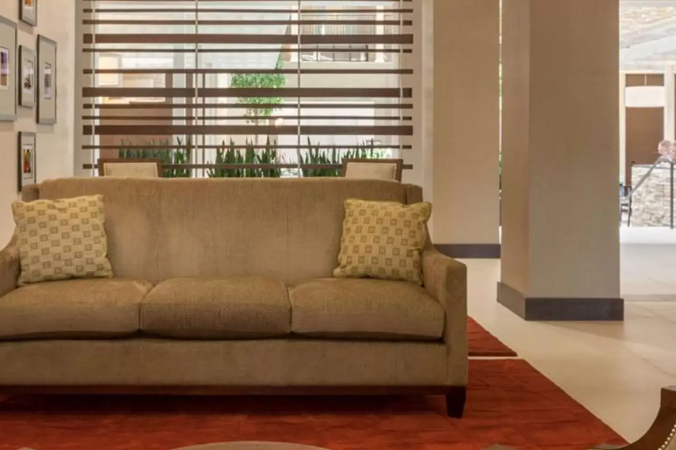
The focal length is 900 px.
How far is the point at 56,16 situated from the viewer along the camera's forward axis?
7.74 meters

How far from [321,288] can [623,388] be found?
1.41 m

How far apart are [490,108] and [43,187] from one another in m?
4.98

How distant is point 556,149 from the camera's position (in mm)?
5337

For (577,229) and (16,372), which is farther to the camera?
(577,229)

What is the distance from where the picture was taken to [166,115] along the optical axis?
8729 millimetres

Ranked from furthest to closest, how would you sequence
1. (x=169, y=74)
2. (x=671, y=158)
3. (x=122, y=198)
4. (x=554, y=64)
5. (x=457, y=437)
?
(x=671, y=158), (x=169, y=74), (x=554, y=64), (x=122, y=198), (x=457, y=437)

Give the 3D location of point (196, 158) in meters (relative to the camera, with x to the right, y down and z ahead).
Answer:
(-1.39, -0.65, 8.77)

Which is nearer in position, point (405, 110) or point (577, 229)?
point (577, 229)

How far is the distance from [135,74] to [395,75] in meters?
2.60

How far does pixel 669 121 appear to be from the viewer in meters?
16.1

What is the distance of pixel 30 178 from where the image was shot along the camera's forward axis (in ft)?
22.5

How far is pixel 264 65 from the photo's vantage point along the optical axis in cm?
883

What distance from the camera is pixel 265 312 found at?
3509 mm

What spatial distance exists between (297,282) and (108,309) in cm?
90

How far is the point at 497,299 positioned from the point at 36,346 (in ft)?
11.2

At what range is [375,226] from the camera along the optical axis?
3.96m

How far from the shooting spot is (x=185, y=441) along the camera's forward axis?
3.23m

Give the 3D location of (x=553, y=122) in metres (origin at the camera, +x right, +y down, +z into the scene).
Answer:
(1.26, -0.61, 5.33)

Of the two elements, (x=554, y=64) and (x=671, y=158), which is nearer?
(x=554, y=64)

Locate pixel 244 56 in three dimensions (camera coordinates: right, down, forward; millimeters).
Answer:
(-931, -1677, 8807)

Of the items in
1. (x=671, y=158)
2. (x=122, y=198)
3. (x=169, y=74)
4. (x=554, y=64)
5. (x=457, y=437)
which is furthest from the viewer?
(x=671, y=158)

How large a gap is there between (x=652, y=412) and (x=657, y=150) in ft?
43.6
